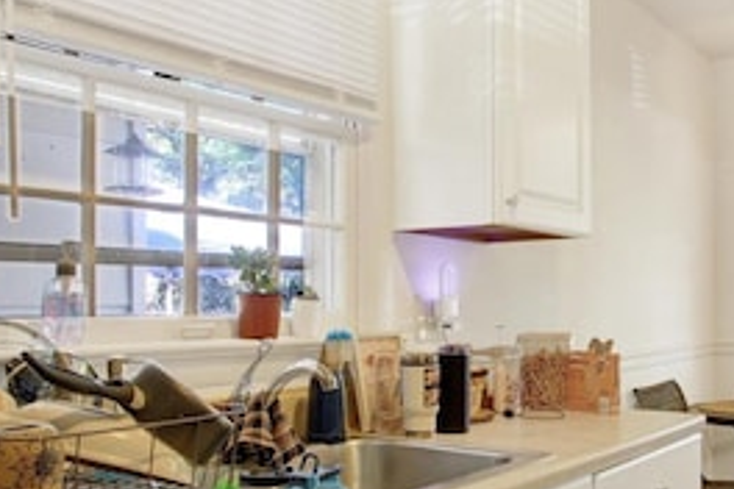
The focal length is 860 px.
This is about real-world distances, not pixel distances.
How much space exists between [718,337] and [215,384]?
306 centimetres

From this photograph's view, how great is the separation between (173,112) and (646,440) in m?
1.28

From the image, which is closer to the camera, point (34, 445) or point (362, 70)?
point (34, 445)

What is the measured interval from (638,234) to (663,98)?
681 mm

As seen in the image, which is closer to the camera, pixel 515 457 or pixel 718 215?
pixel 515 457

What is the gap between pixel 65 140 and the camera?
6.11ft

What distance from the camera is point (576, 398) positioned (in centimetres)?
241

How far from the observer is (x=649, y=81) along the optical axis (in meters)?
3.60

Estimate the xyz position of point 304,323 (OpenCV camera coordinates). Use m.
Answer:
(-0.14, 0.20, 2.16)

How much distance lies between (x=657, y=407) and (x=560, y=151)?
1.43m

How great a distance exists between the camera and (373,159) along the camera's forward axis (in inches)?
91.6

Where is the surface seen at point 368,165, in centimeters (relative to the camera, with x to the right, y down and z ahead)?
(2, -20, 232)

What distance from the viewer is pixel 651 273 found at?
3.57m

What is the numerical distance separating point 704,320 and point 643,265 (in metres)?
0.79

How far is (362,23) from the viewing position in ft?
7.42

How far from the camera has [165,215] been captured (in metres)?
2.01

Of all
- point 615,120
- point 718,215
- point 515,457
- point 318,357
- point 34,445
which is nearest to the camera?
point 34,445

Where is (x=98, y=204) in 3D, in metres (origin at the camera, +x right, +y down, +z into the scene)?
(-0.52, -0.08, 1.90)

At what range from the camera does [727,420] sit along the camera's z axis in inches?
132

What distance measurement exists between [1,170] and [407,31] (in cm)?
106

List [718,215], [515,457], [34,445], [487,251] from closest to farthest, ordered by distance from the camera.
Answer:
[34,445]
[515,457]
[487,251]
[718,215]

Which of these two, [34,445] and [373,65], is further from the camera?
[373,65]

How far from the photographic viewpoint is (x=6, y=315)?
1711mm
